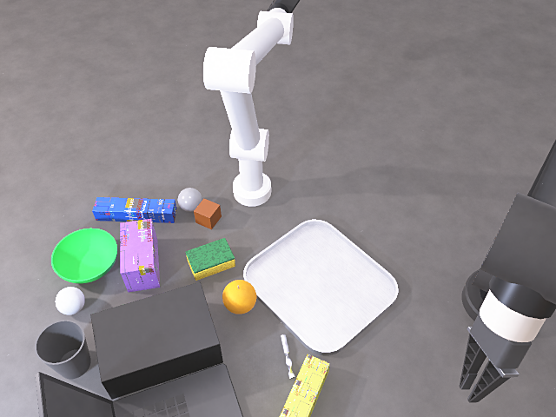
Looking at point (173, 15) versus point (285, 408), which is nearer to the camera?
point (285, 408)

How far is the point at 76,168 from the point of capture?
1426 millimetres

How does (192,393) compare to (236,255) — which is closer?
(192,393)

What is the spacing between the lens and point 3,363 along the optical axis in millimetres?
1090

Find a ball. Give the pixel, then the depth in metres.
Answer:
(189, 199), 1.291 metres

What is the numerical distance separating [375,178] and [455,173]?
0.204 m

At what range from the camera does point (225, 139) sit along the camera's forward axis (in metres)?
1.492

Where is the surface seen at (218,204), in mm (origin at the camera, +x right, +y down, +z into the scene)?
(-137, -9, 1290)

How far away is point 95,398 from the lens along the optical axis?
98.3 cm

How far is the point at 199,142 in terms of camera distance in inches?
58.42

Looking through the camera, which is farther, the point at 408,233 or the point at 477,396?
the point at 408,233

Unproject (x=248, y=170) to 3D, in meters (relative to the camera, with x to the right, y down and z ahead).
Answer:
(-0.066, -0.086, 1.271)

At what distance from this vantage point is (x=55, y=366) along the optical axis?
0.995 metres

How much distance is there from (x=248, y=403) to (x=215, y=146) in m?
0.693

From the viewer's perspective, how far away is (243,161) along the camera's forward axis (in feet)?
4.108

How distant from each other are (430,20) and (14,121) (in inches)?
52.27

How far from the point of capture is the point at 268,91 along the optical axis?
1.620 metres

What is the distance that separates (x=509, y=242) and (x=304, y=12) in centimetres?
143.9

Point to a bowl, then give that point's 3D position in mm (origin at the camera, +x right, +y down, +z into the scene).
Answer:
(84,255), at (-431, 106, 1247)
